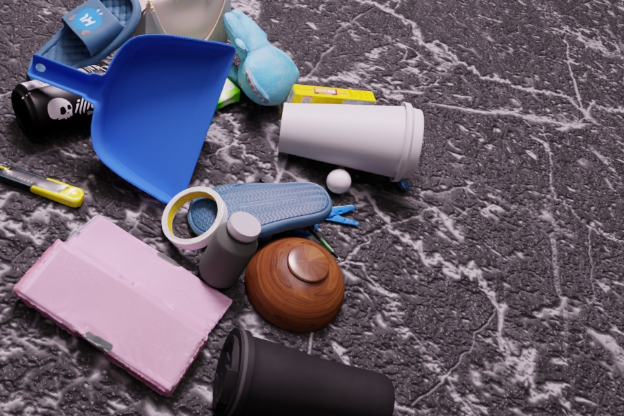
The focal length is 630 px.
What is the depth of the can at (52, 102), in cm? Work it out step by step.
Opposite edges: (11, 93), (105, 71)
True size parallel to the image plane ≈ 14.5 cm
Size in the image = sqrt((105 - 11)^2 + (93 - 71)^2) = 97 px
Depth = focal length * true size / size in the image = 630 * 14.5 / 97 = 94.2 cm
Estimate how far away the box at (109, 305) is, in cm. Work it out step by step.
Opposite edges: (48, 247), (200, 349)
True size parallel to the image plane ≈ 23.4 cm
Size in the image = sqrt((200 - 48)^2 + (349 - 247)^2) = 183 px
Depth = focal length * true size / size in the image = 630 * 23.4 / 183 = 80.6 cm
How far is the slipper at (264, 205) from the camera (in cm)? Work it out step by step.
Opposite edges: (188, 210), (332, 207)
True size parallel to the image plane ≈ 21.1 cm
Size in the image = sqrt((332 - 188)^2 + (210 - 207)^2) = 144 px
Depth = focal length * true size / size in the image = 630 * 21.1 / 144 = 92.3 cm
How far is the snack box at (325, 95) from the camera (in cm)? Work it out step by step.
Opposite edges: (289, 93), (374, 96)
True size parallel to the image plane ≈ 15.0 cm
Size in the image = sqrt((374 - 289)^2 + (96 - 93)^2) = 85 px
Depth = focal length * true size / size in the image = 630 * 15.0 / 85 = 111.2 cm
